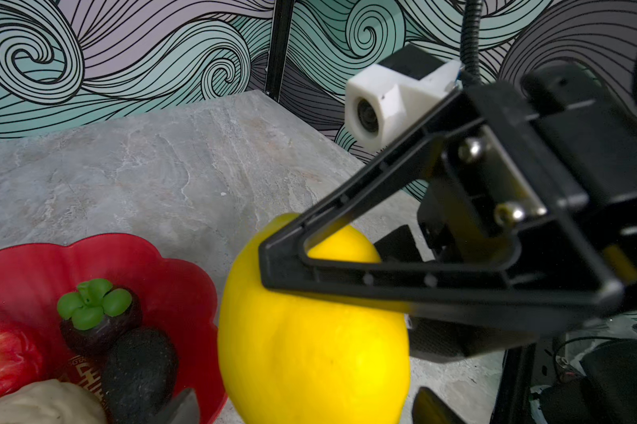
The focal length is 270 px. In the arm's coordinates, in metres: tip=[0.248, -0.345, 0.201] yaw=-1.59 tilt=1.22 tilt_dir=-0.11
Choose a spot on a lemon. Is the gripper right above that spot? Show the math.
Lemon: pixel (314, 358)
Going straight down, the gripper lands at: (302, 400)
Error right in the image: about -0.003 m
Error up in the image: about 0.002 m
Image right, in the arm's axes = (cos(yaw), sin(yaw)) = (cos(-1.59), sin(-1.59)) = (-0.019, -1.000)
Image up, in the arm's axes = (-sin(yaw), cos(yaw)) = (1.000, -0.019)
Move = error right * image right + error up * image up = -0.003 * (-0.019, -1.000) + 0.002 * (1.000, -0.019) = (0.002, 0.003) m
Goal = tip + move = (0.248, -0.345) + (0.002, 0.003) = (0.250, -0.342) m
Length of the move = sqrt(0.002^2 + 0.003^2) = 0.004 m
Lined up (within 0.02 m)? 0.004 < 0.02, so yes
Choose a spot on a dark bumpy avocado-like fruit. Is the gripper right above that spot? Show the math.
Dark bumpy avocado-like fruit: pixel (139, 373)
Going straight down, the gripper lands at: (302, 400)
Error right in the image: about -0.095 m
Error up in the image: about 0.046 m
Image right, in the arm's axes = (cos(yaw), sin(yaw)) = (cos(-1.59), sin(-1.59)) = (-0.019, -1.000)
Image up, in the arm's axes = (-sin(yaw), cos(yaw)) = (1.000, -0.019)
Move = error right * image right + error up * image up = -0.095 * (-0.019, -1.000) + 0.046 * (1.000, -0.019) = (0.048, 0.094) m
Goal = tip + move = (0.248, -0.345) + (0.048, 0.094) = (0.296, -0.251) m
Length of the move = sqrt(0.048^2 + 0.094^2) = 0.106 m
Lined up (within 0.02 m)? 0.106 >= 0.02, so no
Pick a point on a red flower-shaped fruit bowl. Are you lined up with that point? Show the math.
Red flower-shaped fruit bowl: pixel (9, 285)
Going straight down, the gripper lands at: (302, 400)
Error right in the image: about -0.233 m
Error up in the image: about 0.115 m
Image right, in the arm's axes = (cos(yaw), sin(yaw)) = (cos(-1.59), sin(-1.59)) = (-0.019, -1.000)
Image up, in the arm's axes = (-sin(yaw), cos(yaw)) = (1.000, -0.019)
Move = error right * image right + error up * image up = -0.233 * (-0.019, -1.000) + 0.115 * (1.000, -0.019) = (0.119, 0.231) m
Goal = tip + move = (0.248, -0.345) + (0.119, 0.231) = (0.367, -0.114) m
Length of the move = sqrt(0.119^2 + 0.231^2) = 0.260 m
Lined up (within 0.02 m)? 0.260 >= 0.02, so no
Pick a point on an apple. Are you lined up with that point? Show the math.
Apple: pixel (4, 360)
Going straight down, the gripper lands at: (302, 400)
Error right in the image: about -0.181 m
Error up in the image: about 0.047 m
Image right, in the arm's axes = (cos(yaw), sin(yaw)) = (cos(-1.59), sin(-1.59)) = (-0.019, -1.000)
Image up, in the arm's axes = (-sin(yaw), cos(yaw)) = (1.000, -0.019)
Move = error right * image right + error up * image up = -0.181 * (-0.019, -1.000) + 0.047 * (1.000, -0.019) = (0.050, 0.180) m
Goal = tip + move = (0.248, -0.345) + (0.050, 0.180) = (0.298, -0.165) m
Length of the move = sqrt(0.050^2 + 0.180^2) = 0.187 m
Lined up (within 0.02 m)? 0.187 >= 0.02, so no
